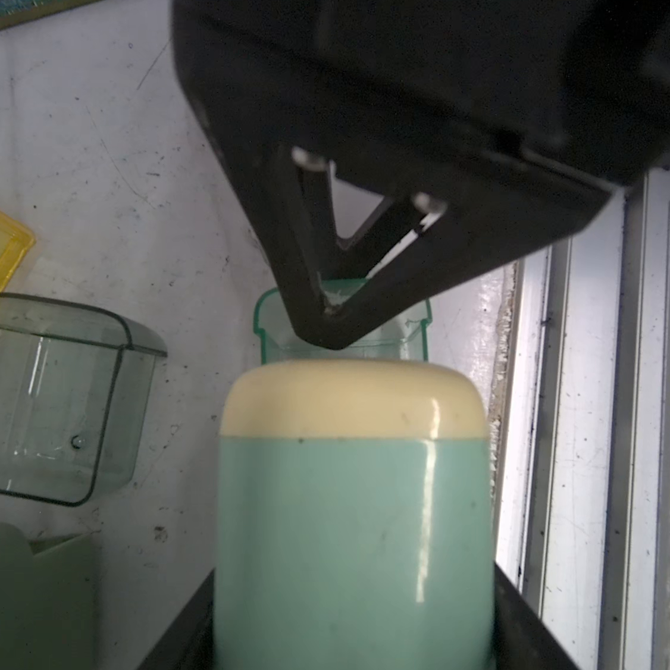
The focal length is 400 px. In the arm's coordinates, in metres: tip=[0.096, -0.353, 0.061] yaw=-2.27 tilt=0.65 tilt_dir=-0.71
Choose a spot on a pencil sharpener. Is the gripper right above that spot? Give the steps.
Pencil sharpener: pixel (353, 486)
Going straight down, the gripper lands at: (339, 577)
Error right in the image ≈ 0.002 m
Error up in the image ≈ 0.024 m
Image right, in the arm's axes = (cos(yaw), sin(yaw)) = (cos(-2.27), sin(-2.27)) = (-0.644, -0.765)
Image up, in the arm's axes = (-sin(yaw), cos(yaw)) = (0.765, -0.644)
Move = error right · image right + error up · image up = 0.002 · (-0.644, -0.765) + 0.024 · (0.765, -0.644) = (0.017, -0.017) m
Target = tip + move = (0.096, -0.353) + (0.017, -0.017) = (0.113, -0.370) m
Distance to move = √(0.017² + (-0.017)²) = 0.024 m
Lined up (within 0.02 m)? 0.024 ≥ 0.02, so no
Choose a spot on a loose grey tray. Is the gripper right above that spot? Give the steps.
Loose grey tray: pixel (44, 412)
Going straight down, the gripper lands at: (339, 577)
Error right in the image ≈ -0.108 m
Error up in the image ≈ 0.038 m
Image right, in the arm's axes = (cos(yaw), sin(yaw)) = (cos(-2.27), sin(-2.27)) = (-0.644, -0.765)
Image up, in the arm's axes = (-sin(yaw), cos(yaw)) = (0.765, -0.644)
Move = error right · image right + error up · image up = -0.108 · (-0.644, -0.765) + 0.038 · (0.765, -0.644) = (0.099, 0.058) m
Target = tip + move = (0.096, -0.353) + (0.099, 0.058) = (0.195, -0.295) m
Distance to move = √(0.099² + 0.058²) = 0.115 m
Lined up (within 0.02 m)? 0.115 ≥ 0.02, so no
